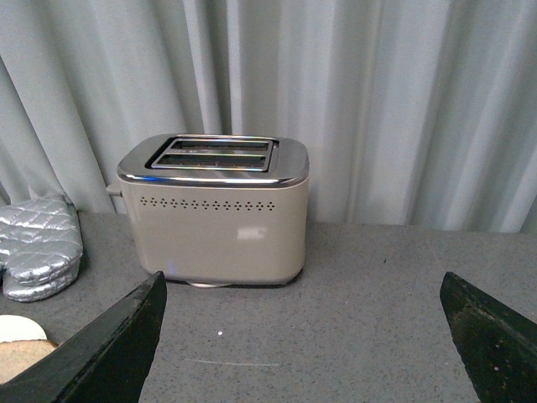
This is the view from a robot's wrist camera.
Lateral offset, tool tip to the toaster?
7.7cm to the left
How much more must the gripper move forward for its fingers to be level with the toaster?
28.1cm
